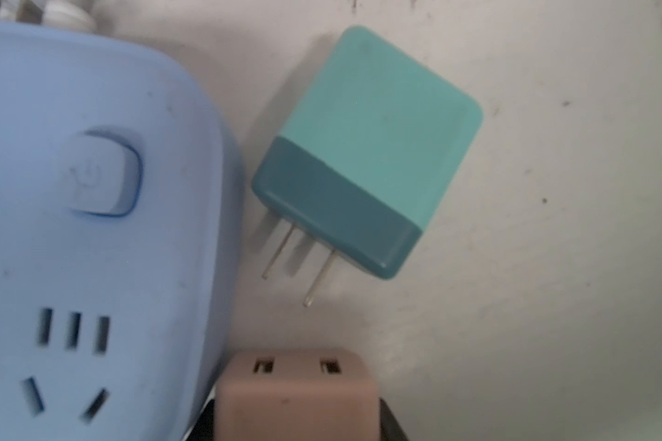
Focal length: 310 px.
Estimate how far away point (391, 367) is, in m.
0.097
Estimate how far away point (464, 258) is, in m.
0.097
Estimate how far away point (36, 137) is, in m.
0.069
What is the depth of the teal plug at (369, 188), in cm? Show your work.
True size ~ 4.1 cm
Endpoints: (280, 130), (427, 225)
Size in the image = sqrt((427 - 280)**2 + (225 - 130)**2) = 175 px
Depth = focal length * true size / size in the image = 310 * 4.1 / 175 = 7.3 cm
